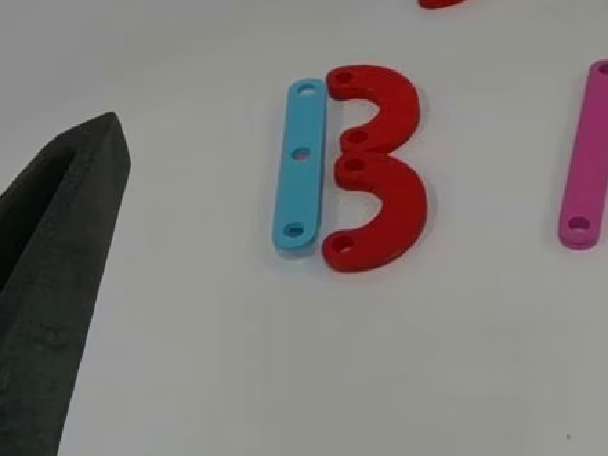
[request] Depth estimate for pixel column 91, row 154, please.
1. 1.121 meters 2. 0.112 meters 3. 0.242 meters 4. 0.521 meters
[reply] 2
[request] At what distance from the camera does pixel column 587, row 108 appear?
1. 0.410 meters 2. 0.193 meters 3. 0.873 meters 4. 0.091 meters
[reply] 1
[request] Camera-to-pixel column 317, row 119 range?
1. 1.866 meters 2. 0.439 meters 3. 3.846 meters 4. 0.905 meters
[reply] 2
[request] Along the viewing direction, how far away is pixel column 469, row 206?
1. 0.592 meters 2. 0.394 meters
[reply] 2
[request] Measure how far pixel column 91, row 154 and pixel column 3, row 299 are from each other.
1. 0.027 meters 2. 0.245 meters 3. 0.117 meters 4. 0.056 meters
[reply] 1
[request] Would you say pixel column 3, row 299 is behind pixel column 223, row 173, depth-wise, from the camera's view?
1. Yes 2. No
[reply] 2
